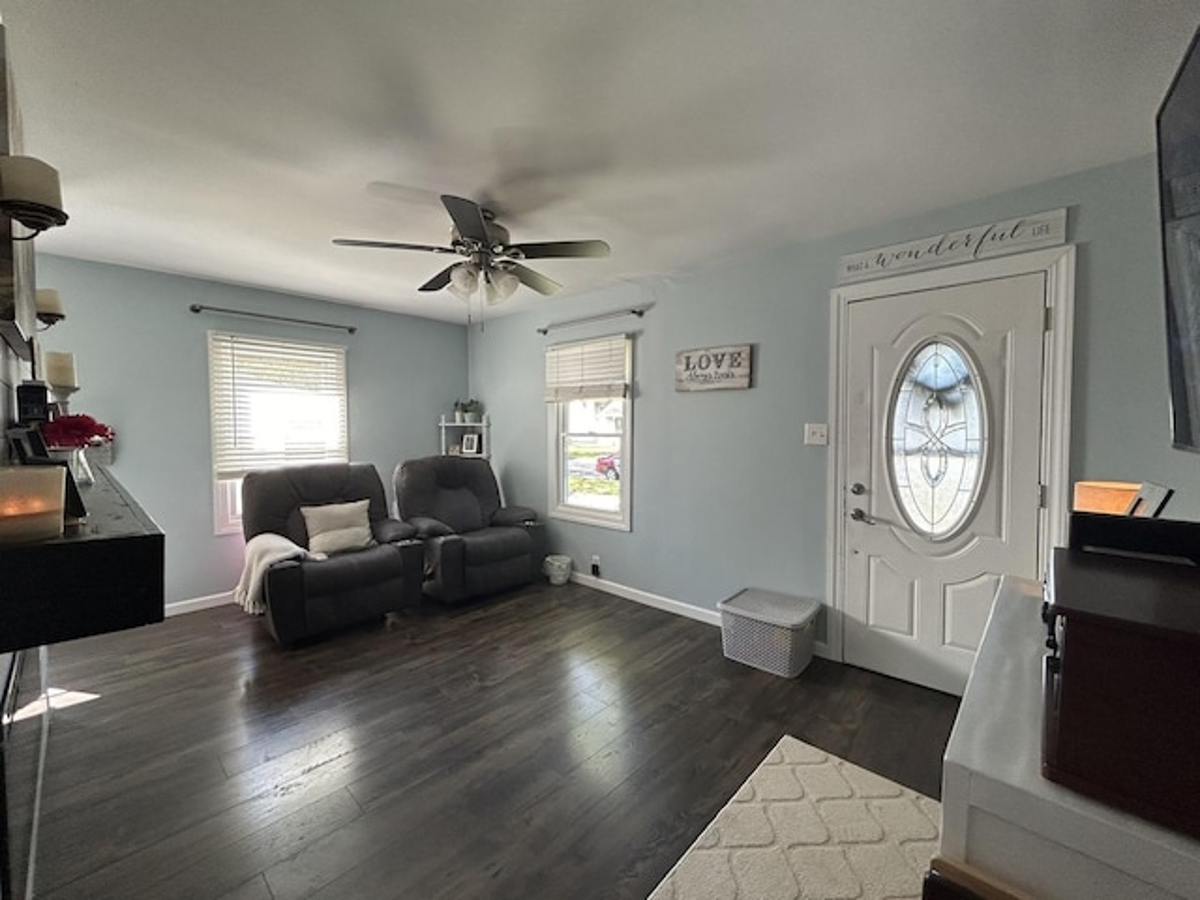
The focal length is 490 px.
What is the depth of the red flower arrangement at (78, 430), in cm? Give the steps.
Edge pixels: (44, 440), (114, 431)
True span ~ 21.3 cm
Apparent span = sqrt((114 - 44)**2 + (440 - 431)**2) = 71 px
Depth = focal length * true span / apparent span = 490 * 21.3 / 71 = 147.0 cm
